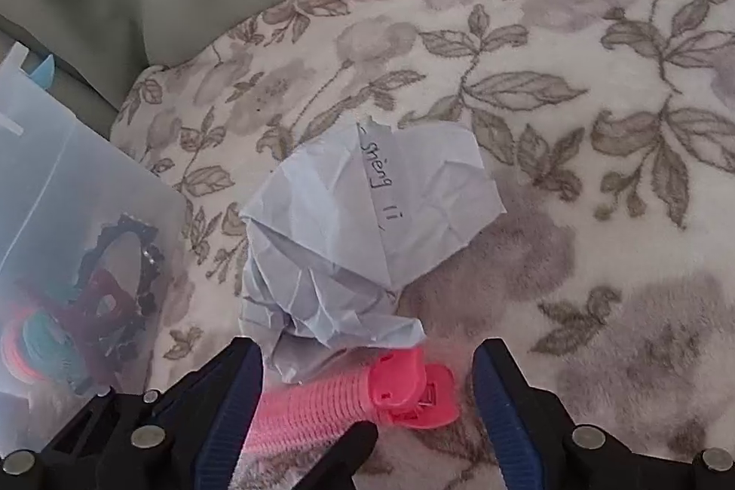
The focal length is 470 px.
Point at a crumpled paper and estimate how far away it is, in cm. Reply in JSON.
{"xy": [362, 237], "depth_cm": 13.1}
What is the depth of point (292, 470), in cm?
18.1
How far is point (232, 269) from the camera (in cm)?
25.4
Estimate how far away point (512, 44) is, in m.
0.218
